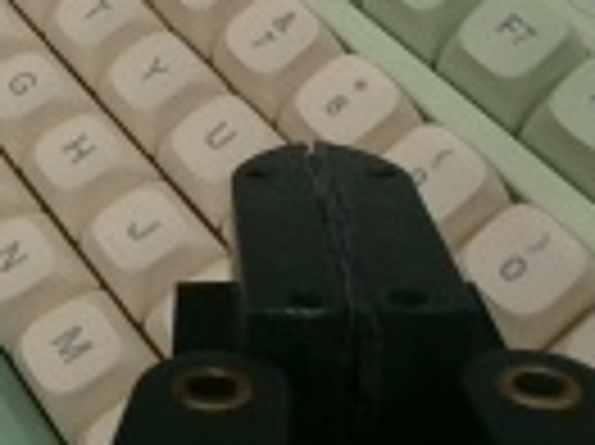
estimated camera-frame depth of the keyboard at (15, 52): 173 millimeters
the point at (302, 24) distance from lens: 164 millimeters
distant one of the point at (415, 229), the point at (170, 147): the point at (170, 147)
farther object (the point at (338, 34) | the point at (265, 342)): the point at (338, 34)
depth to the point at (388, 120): 153 millimeters
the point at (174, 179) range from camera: 160 millimeters
